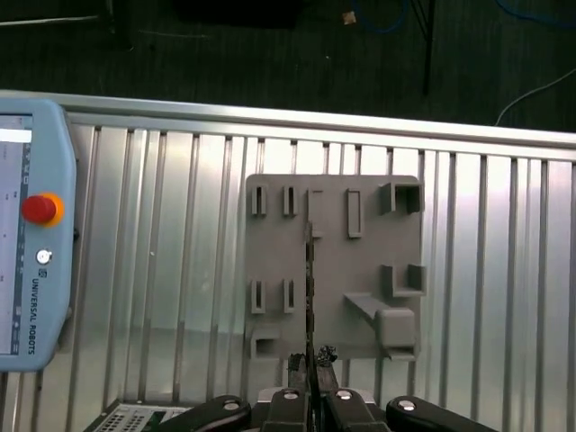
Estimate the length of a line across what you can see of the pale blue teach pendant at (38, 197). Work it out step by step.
Real size ≈ 29.1 cm
Opposite edges: (38, 100), (38, 370)
Apparent size = 370 - 100 = 270 px
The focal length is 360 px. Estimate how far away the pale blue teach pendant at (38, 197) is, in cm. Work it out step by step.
Depth = focal length × real size / apparent size = 360 × 29.1 / 270 = 38.8 cm
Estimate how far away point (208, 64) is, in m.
1.256
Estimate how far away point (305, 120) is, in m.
0.435
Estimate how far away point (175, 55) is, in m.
1.256
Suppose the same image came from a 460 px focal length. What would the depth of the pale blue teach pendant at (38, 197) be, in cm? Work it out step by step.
Depth = focal length × real size / apparent size = 460 × 29.1 / 270 = 49.6 cm
